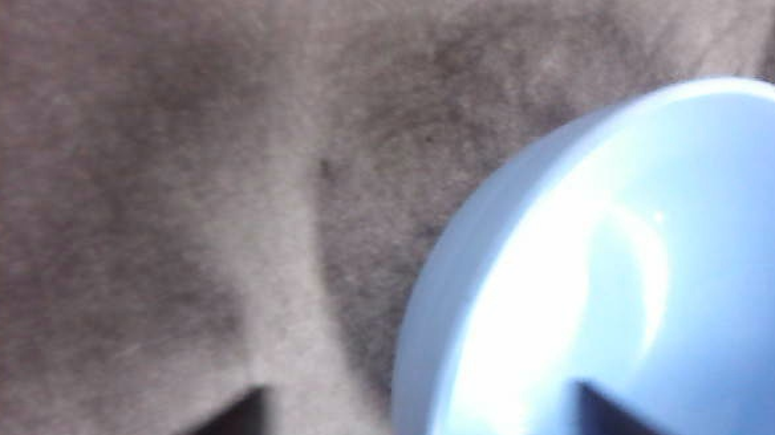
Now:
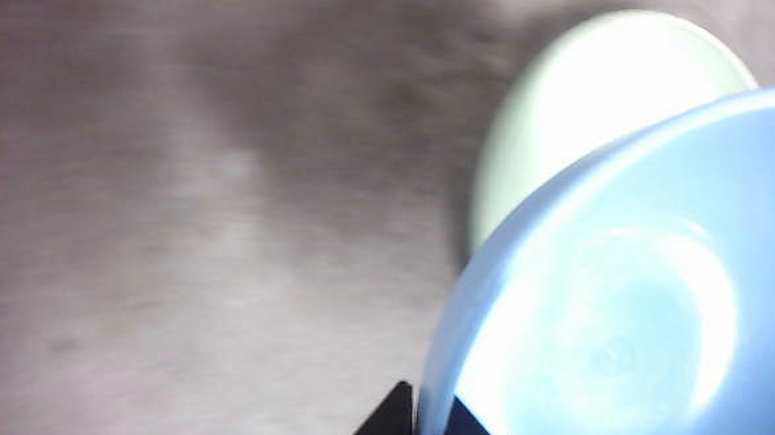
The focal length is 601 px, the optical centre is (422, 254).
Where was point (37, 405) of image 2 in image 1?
[270, 252]
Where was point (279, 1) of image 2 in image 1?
out of view
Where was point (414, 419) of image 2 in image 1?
on the gripper
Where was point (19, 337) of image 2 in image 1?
[265, 147]
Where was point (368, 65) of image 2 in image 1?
out of view
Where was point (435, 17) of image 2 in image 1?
out of view
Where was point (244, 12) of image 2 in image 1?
out of view
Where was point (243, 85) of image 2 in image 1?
out of view
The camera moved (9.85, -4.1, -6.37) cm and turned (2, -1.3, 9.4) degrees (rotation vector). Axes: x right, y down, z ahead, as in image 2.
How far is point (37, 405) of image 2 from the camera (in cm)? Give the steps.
Same point in image 1: (270, 252)
Lens distortion: small
Without the rotation = (270, 252) rotated by (-2, 1.3, -9.4) degrees = (288, 296)
Disparity in x = 288 - 37 = 251 px
Pixels from centre = 288 - 422 = -134 px
Depth = (focal length × move right - pixels from centre × move ahead) / disparity = (601 × 9.85 - (-134) × (-6.37)) / 251 = (5919.85 - 853.58) / 251 = 5066.27 / 251 = 20.2 cm
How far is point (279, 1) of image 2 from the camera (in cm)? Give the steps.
Same point in image 1: out of view, so can't triangulate
Depth ≈ 23.1 cm
